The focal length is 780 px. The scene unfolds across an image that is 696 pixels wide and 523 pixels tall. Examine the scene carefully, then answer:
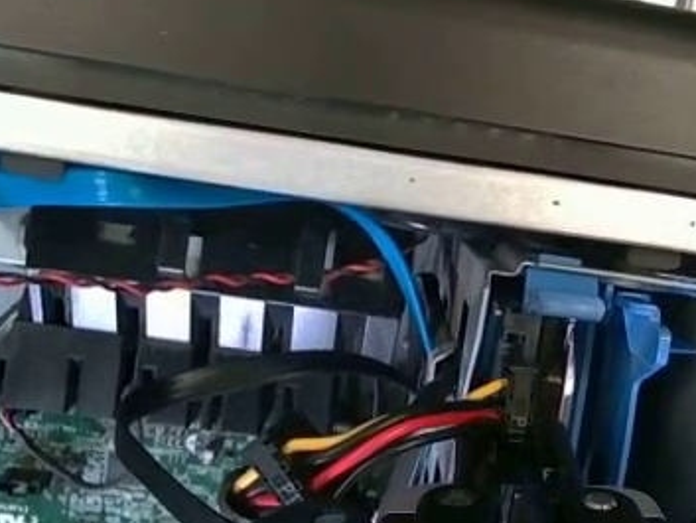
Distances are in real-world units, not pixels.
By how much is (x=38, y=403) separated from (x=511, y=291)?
5.70 inches

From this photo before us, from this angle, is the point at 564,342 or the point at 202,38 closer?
the point at 202,38

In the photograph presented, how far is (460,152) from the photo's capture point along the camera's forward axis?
146 millimetres

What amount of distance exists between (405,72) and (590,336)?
0.320ft

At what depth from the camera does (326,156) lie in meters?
0.148

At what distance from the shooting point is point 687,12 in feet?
0.483

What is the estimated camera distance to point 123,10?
14.5 centimetres

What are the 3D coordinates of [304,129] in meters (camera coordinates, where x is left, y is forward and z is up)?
(0.008, 0.147, 0.025)

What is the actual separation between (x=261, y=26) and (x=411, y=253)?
0.087 m

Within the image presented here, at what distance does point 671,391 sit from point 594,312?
0.077m

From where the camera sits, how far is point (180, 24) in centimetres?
14.4

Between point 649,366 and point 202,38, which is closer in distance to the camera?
point 202,38

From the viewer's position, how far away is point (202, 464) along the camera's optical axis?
12.54 inches

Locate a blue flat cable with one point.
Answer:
(115, 190)

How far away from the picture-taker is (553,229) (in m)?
0.148

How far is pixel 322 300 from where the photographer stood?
21.9 centimetres

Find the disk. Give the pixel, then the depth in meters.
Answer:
(568, 379), 0.176 meters

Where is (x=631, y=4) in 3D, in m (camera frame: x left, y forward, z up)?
(-0.056, 0.146, 0.051)

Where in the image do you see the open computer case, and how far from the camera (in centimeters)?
(413, 46), 14.3 centimeters

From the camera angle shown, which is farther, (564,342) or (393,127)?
(564,342)
